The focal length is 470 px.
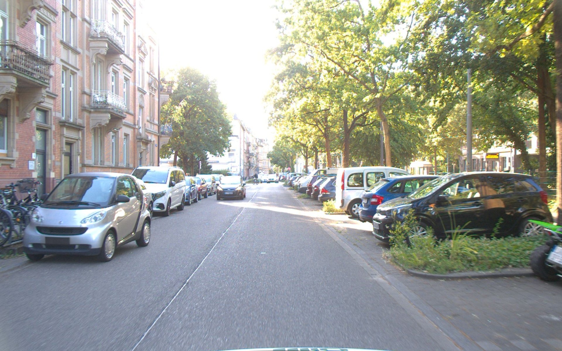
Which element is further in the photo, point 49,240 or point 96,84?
point 96,84

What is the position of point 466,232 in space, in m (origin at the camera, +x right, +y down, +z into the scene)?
(3.62, 1.14, 9.45)

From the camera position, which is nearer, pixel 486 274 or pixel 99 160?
pixel 486 274

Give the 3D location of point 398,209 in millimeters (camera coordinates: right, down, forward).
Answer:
(2287, 722, 9583)

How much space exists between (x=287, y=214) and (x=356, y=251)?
946 cm

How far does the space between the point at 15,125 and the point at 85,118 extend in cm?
656

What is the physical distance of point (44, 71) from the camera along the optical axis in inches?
728

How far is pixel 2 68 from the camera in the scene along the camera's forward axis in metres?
16.7

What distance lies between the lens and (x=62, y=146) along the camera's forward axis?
22.1 metres

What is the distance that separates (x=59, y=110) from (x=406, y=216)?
60.8 ft

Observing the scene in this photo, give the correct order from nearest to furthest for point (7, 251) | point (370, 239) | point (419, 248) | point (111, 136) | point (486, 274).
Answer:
point (486, 274) → point (419, 248) → point (7, 251) → point (370, 239) → point (111, 136)

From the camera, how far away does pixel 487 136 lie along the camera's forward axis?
2701cm

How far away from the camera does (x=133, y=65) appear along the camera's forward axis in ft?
110

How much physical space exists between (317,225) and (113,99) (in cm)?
1605

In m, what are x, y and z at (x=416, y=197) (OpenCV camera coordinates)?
(2.72, 0.50, 9.85)

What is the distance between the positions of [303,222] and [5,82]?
11.2 meters

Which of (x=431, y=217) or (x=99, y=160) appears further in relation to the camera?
(x=99, y=160)

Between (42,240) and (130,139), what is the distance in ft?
84.3

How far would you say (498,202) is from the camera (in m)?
9.54

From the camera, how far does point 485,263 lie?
24.1 ft

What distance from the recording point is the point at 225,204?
25149 mm

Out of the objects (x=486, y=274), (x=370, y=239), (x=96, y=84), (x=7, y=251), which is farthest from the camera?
(x=96, y=84)

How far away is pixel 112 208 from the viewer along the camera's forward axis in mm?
8702
